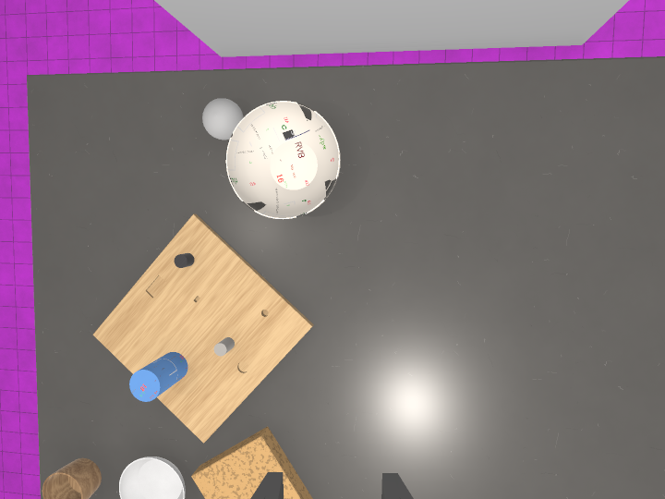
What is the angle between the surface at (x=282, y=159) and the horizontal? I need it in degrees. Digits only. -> 0
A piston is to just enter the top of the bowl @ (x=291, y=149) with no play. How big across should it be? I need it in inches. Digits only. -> 4
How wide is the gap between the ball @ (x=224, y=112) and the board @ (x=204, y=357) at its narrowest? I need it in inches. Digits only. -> 3
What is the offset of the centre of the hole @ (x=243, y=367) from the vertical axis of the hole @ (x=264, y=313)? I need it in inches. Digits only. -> 3
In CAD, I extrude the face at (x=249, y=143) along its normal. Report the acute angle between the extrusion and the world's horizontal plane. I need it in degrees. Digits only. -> 34
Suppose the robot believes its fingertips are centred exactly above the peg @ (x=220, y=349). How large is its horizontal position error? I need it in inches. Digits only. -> 8
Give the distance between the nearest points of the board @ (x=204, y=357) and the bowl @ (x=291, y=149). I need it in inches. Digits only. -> 3
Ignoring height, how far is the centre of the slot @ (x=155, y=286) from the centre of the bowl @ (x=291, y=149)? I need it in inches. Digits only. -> 8
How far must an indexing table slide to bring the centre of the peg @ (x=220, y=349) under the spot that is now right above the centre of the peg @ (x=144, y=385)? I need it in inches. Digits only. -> 3
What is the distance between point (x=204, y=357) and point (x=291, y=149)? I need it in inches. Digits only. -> 10
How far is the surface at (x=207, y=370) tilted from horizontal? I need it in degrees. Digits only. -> 0
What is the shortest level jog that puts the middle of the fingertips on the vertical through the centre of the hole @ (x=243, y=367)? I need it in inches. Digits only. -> 8
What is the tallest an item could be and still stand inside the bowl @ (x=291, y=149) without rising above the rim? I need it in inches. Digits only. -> 2
